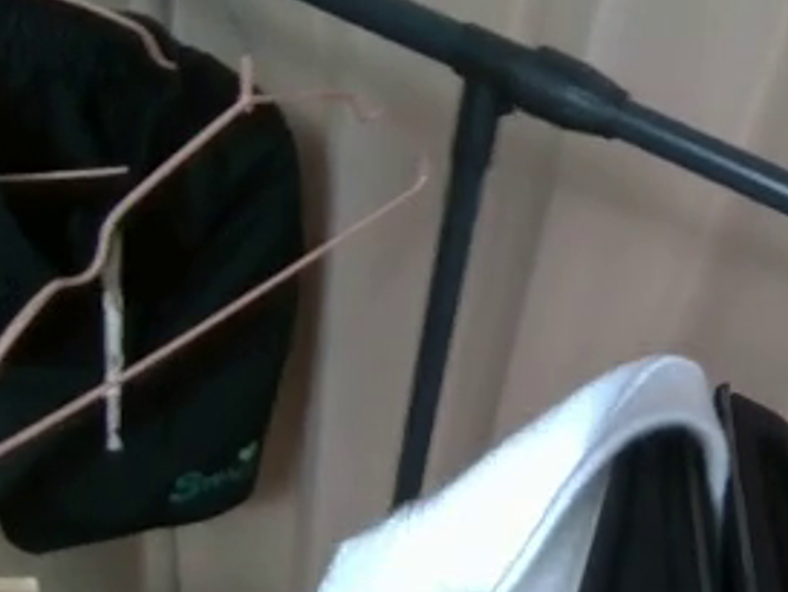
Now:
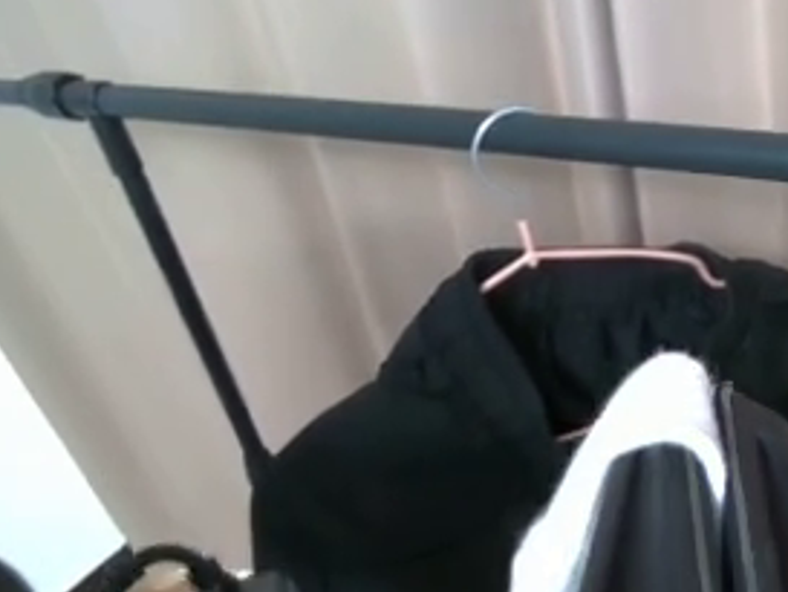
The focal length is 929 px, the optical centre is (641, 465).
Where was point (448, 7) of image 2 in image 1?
out of view
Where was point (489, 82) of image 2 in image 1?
out of view
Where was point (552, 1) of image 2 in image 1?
out of view
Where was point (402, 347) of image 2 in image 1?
out of view
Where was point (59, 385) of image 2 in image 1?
out of view
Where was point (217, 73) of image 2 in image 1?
out of view
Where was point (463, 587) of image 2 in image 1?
out of view
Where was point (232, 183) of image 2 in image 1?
out of view
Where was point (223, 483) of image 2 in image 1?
out of view
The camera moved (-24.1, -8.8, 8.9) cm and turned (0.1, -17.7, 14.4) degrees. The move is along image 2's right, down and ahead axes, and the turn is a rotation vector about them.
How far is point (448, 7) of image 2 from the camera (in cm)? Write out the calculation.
Match in image 1: out of view, so can't triangulate
Estimated depth ≈ 80.2 cm
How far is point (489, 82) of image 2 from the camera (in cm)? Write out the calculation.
Match in image 1: out of view, so can't triangulate
Estimated depth ≈ 83.0 cm
